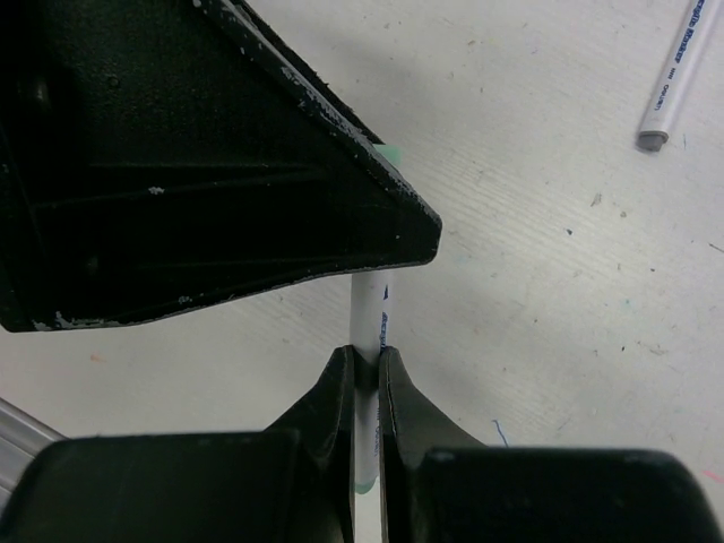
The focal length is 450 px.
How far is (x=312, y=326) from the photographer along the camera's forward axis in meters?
0.246

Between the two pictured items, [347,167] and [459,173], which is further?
[459,173]

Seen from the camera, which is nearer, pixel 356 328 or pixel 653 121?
pixel 356 328

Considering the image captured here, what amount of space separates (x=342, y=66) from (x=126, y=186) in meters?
0.183

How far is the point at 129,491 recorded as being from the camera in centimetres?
3.5

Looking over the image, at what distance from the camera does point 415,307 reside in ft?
0.781

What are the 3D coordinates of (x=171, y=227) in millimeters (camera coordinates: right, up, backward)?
(-39, 10, -86)

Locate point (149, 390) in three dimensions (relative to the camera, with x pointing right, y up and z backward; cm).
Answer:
(-13.1, -6.6, -26.2)

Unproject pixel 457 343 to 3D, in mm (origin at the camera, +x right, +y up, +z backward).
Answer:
(46, -34, -237)

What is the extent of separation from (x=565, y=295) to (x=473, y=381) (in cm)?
6.5

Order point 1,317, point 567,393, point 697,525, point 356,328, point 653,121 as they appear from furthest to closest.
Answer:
point 567,393, point 653,121, point 356,328, point 1,317, point 697,525

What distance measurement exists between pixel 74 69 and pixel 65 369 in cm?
25.9

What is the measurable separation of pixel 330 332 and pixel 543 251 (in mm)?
120

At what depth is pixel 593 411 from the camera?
231 mm

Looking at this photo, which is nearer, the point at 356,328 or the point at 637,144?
the point at 356,328

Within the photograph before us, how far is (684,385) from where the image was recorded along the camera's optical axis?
22.4 cm

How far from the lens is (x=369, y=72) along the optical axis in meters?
0.232

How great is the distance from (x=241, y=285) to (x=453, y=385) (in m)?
0.171

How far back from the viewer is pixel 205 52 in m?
0.073

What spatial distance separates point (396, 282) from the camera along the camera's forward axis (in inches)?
9.37

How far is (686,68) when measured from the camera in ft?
0.680

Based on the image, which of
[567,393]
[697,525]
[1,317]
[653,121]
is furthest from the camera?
[567,393]

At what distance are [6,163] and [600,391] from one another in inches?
9.86
